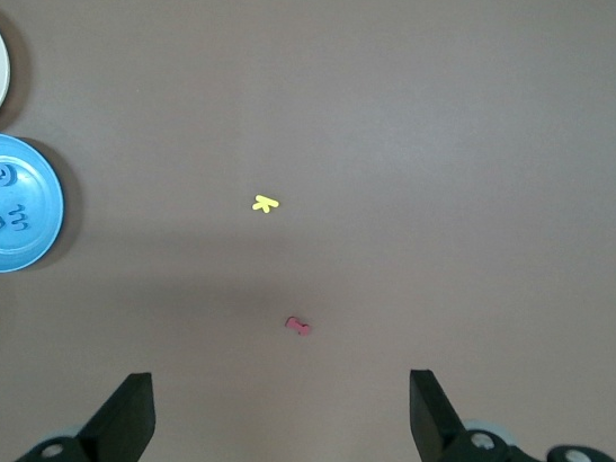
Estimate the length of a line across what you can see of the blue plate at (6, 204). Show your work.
Real size ≈ 19.5 cm
Edges: (5, 135), (5, 272)
Apparent size = 272 - 135 = 137 px
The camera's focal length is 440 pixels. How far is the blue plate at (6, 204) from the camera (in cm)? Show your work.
Distance = focal length × real size / apparent size = 440 × 19.5 / 137 = 62.6 cm
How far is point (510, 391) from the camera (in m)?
0.64
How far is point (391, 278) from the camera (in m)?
0.63
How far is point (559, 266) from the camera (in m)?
0.62
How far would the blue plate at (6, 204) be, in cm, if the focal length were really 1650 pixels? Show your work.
Distance = focal length × real size / apparent size = 1650 × 19.5 / 137 = 234.9 cm
